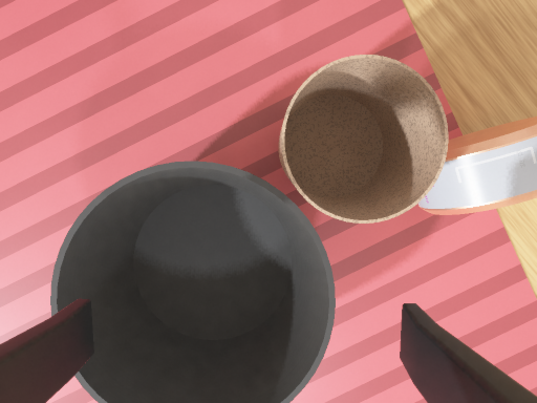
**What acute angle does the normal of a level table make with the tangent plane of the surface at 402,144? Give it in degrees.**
~1°

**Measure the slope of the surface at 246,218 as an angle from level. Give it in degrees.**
~0°

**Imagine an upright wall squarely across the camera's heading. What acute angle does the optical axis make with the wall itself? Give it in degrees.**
~5°

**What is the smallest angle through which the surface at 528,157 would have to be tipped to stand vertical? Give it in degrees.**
~90°

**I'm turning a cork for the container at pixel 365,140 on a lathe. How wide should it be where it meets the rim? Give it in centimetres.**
~7.1 cm

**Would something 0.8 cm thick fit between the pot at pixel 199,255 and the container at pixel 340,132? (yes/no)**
no

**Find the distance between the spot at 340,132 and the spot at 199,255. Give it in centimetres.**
~12.4 cm

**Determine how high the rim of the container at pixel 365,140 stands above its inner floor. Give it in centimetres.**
~9.5 cm

